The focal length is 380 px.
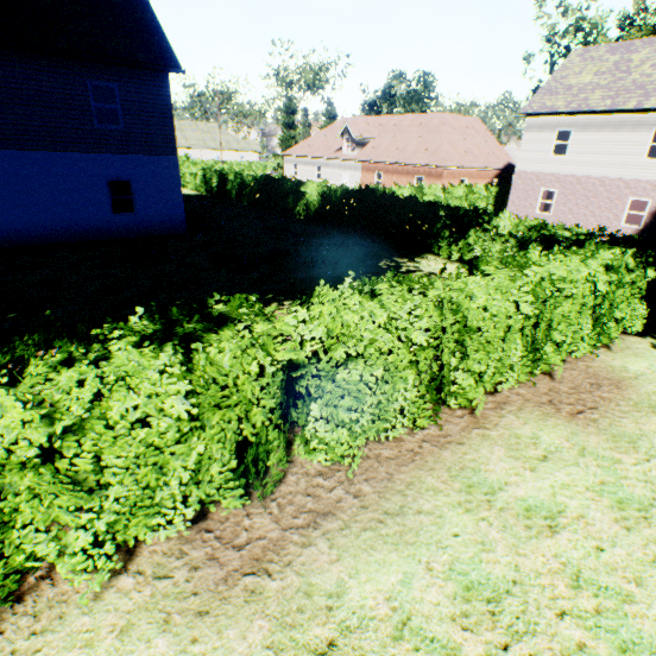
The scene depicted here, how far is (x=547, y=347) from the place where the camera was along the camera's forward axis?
727cm

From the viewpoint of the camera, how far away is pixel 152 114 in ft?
53.4

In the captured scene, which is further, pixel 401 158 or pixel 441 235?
pixel 401 158

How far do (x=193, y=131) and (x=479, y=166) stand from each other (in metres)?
57.6

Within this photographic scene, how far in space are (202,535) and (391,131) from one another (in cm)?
4004

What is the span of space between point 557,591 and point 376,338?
3.23 metres

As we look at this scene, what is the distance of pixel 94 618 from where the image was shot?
11.9 ft

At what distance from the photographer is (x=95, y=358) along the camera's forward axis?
4109 millimetres

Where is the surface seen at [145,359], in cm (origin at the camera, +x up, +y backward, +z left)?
(-29, -370, 173)

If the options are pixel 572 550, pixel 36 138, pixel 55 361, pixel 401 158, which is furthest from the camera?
pixel 401 158

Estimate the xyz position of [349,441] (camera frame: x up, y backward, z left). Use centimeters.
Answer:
(-163, -552, -33)

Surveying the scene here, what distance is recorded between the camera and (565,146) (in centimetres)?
2778

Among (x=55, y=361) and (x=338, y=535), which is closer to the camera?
(x=55, y=361)

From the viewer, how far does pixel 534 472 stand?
5.38m

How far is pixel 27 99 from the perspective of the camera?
13.9 m

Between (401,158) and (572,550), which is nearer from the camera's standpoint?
(572,550)

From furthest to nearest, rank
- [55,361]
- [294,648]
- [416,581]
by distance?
1. [416,581]
2. [55,361]
3. [294,648]

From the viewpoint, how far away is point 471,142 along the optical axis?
110 feet

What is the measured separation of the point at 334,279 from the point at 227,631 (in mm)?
10584

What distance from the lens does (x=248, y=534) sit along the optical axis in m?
4.43

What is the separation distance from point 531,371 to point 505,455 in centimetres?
223

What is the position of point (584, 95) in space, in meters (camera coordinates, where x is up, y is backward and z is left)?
(13.95, -21.94, -15.38)

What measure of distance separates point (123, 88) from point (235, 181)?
13930 mm
